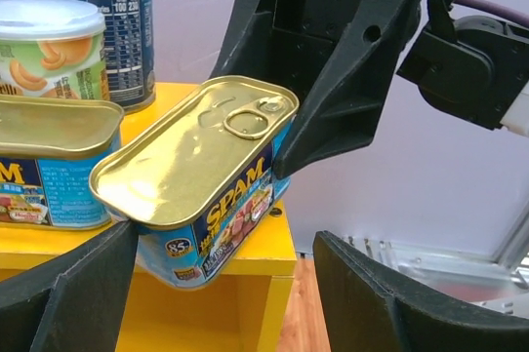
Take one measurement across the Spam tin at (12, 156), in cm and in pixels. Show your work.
Real size ≈ 6.8 cm
Edge pixels: (8, 224), (17, 97)
Size in the image = sqrt((17 - 8)^2 + (224 - 97)^2) = 127 px
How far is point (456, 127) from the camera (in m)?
0.597
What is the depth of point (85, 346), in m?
0.098
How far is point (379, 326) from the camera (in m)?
0.086
